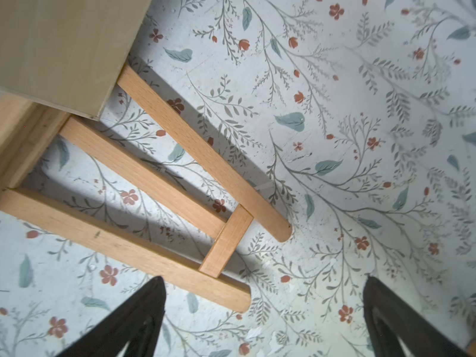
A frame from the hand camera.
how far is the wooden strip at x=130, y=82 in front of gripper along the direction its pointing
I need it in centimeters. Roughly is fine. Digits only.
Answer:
12
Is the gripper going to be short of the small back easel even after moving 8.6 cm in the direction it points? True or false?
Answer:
False.
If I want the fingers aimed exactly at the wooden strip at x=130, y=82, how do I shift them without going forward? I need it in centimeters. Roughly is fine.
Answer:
12 left, 8 up
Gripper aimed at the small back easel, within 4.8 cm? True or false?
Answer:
False.
